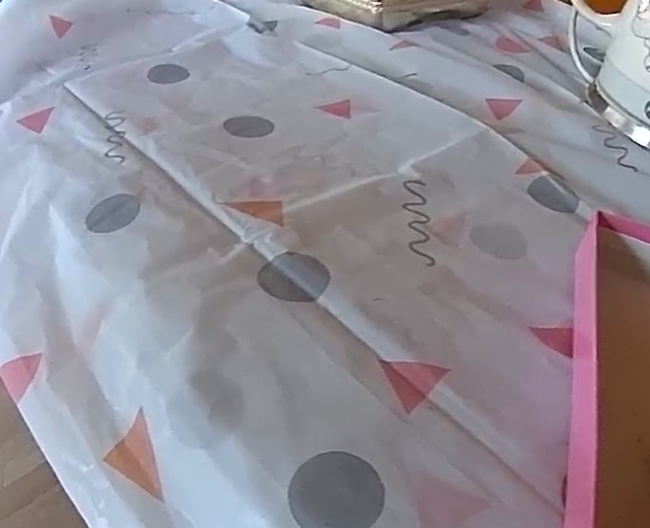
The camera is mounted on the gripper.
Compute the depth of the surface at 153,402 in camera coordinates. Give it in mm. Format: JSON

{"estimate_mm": 218}

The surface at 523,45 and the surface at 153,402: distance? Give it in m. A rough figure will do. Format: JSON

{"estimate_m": 0.48}

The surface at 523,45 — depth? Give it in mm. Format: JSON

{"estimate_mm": 539}

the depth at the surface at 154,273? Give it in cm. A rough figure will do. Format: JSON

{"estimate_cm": 26}

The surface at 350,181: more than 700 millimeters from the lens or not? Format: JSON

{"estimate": false}

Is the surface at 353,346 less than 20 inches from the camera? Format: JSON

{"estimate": true}

